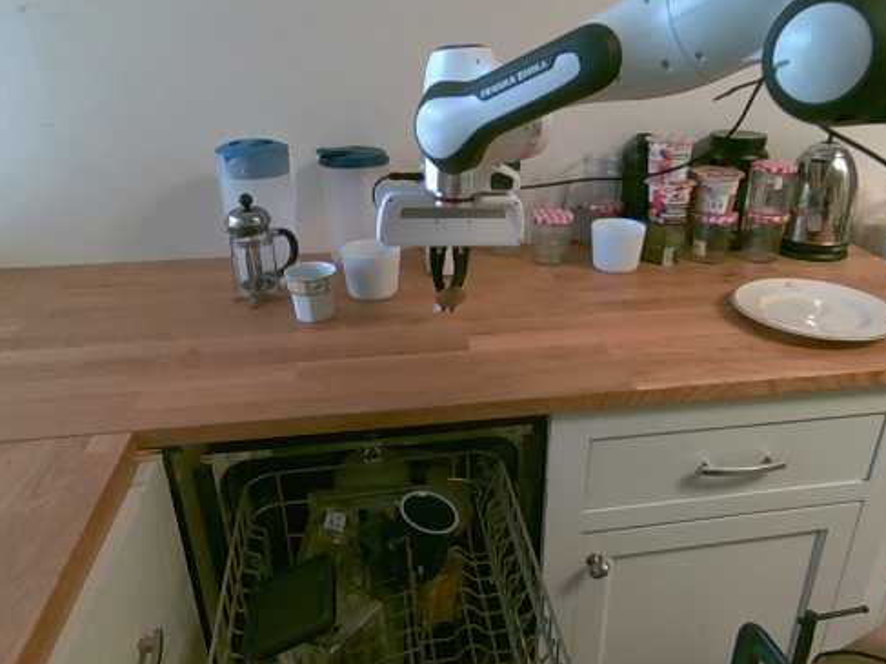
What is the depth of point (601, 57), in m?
0.679
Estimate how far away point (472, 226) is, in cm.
98.6
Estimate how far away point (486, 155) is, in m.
0.814
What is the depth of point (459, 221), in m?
0.980
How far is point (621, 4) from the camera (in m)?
0.688
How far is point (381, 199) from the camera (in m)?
0.965
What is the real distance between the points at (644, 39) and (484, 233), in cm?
37.5
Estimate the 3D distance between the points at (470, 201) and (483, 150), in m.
0.174
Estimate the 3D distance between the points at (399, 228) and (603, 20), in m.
0.389
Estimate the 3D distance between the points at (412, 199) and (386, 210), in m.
0.036
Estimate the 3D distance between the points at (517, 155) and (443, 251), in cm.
19.4
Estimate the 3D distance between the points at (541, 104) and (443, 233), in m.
0.296
